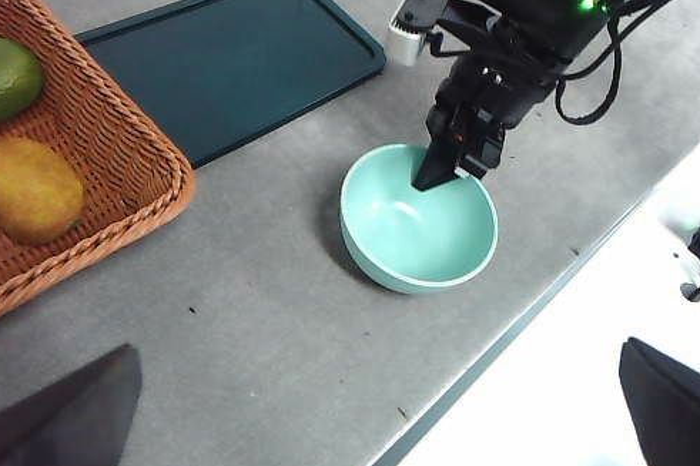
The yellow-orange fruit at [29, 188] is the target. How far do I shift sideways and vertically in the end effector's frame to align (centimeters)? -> 21.9 cm left, 6.1 cm down
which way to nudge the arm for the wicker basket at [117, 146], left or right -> left
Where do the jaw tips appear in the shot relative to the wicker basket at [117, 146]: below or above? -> below
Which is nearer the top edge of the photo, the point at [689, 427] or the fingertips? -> the fingertips
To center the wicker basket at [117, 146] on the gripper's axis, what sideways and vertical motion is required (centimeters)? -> 18.6 cm left, 5.0 cm down
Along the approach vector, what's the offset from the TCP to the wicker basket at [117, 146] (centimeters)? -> 33.3 cm
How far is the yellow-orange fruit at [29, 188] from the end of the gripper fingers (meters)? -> 0.357 m
